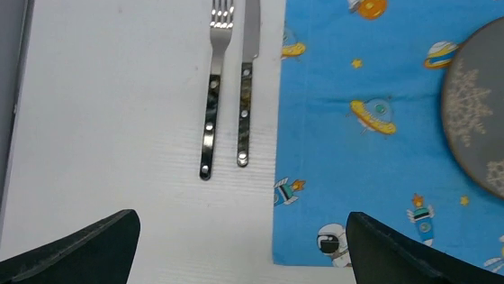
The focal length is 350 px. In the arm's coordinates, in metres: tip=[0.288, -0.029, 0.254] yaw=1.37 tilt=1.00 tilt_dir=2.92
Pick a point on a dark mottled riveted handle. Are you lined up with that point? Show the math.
Dark mottled riveted handle: pixel (214, 86)
Where the gripper would land if lowered vertically: (244, 219)
Gap right in the image ≈ -0.033 m
Gap up in the image ≈ 0.143 m
Image right, in the arm's axes = (cos(yaw), sin(yaw)) = (cos(1.37), sin(1.37)) = (0.199, 0.980)
Image up, in the arm's axes = (-sin(yaw), cos(yaw)) = (-0.980, 0.199)
Move = gap right × image right + gap up × image up = -0.033 × (0.199, 0.980) + 0.143 × (-0.980, 0.199) = (-0.147, -0.004) m
Target = tip + move = (0.288, -0.029) + (-0.147, -0.004) = (0.141, -0.033) m
Length of the move = √((-0.147)² + (-0.004)²) = 0.147 m
Lined up (within 0.02 m)? 0.147 ≥ 0.02, so no
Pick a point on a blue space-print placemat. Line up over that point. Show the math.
Blue space-print placemat: pixel (378, 25)
Where the gripper would land if lowered vertically: (244, 219)
Gap right in the image ≈ 0.150 m
Gap up in the image ≈ 0.217 m
Image right, in the arm's axes = (cos(yaw), sin(yaw)) = (cos(1.37), sin(1.37)) = (0.199, 0.980)
Image up, in the arm's axes = (-sin(yaw), cos(yaw)) = (-0.980, 0.199)
Move = gap right × image right + gap up × image up = 0.150 × (0.199, 0.980) + 0.217 × (-0.980, 0.199) = (-0.183, 0.190) m
Target = tip + move = (0.288, -0.029) + (-0.183, 0.190) = (0.105, 0.161) m
Length of the move = √((-0.183)² + 0.190²) = 0.264 m
Lined up before moving (within 0.02 m)? 0.264 ≥ 0.02, so no
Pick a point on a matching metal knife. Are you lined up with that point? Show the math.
Matching metal knife: pixel (252, 27)
Where the gripper would land if lowered vertically: (244, 219)
Gap right in the image ≈ 0.008 m
Gap up in the image ≈ 0.214 m
Image right, in the arm's axes = (cos(yaw), sin(yaw)) = (cos(1.37), sin(1.37)) = (0.199, 0.980)
Image up, in the arm's axes = (-sin(yaw), cos(yaw)) = (-0.980, 0.199)
Move = gap right × image right + gap up × image up = 0.008 × (0.199, 0.980) + 0.214 × (-0.980, 0.199) = (-0.208, 0.050) m
Target = tip + move = (0.288, -0.029) + (-0.208, 0.050) = (0.080, 0.021) m
Length of the move = √((-0.208)² + 0.050²) = 0.214 m
Lined up (within 0.02 m)? 0.214 ≥ 0.02, so no
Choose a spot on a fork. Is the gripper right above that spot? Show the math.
Fork: pixel (224, 4)
Where the gripper would land if lowered vertically: (244, 219)
Gap right in the image ≈ -0.025 m
Gap up in the image ≈ 0.241 m
Image right, in the arm's axes = (cos(yaw), sin(yaw)) = (cos(1.37), sin(1.37)) = (0.199, 0.980)
Image up, in the arm's axes = (-sin(yaw), cos(yaw)) = (-0.980, 0.199)
Move = gap right × image right + gap up × image up = -0.025 × (0.199, 0.980) + 0.241 × (-0.980, 0.199) = (-0.241, 0.023) m
Target = tip + move = (0.288, -0.029) + (-0.241, 0.023) = (0.047, -0.006) m
Length of the move = √((-0.241)² + 0.023²) = 0.242 m
Lined up (within 0.02 m)? 0.242 ≥ 0.02, so no
